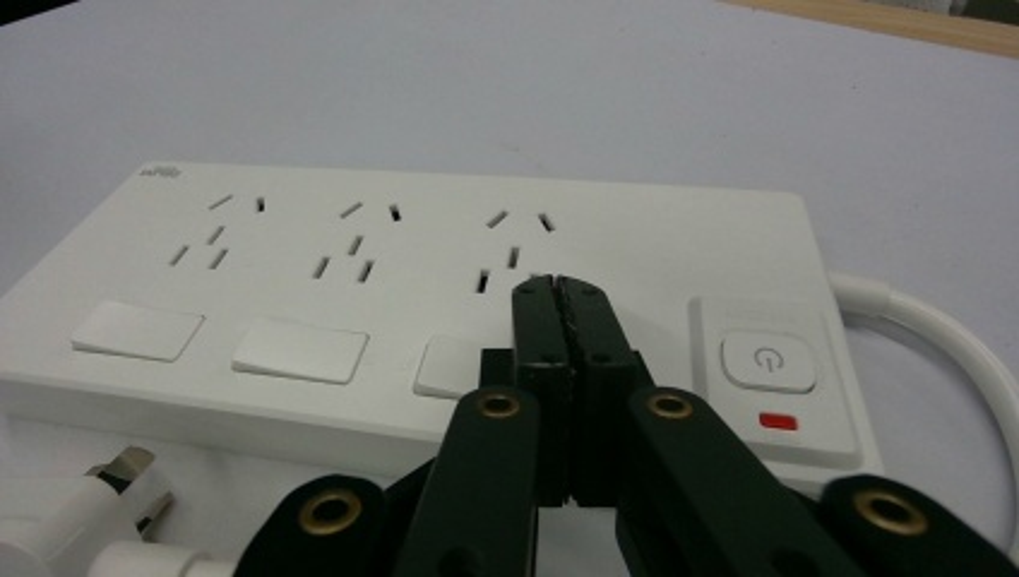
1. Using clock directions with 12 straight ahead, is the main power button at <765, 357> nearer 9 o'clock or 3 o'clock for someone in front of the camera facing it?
9 o'clock
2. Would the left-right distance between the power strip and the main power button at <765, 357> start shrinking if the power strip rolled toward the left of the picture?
no
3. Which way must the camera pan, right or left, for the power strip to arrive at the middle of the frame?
left
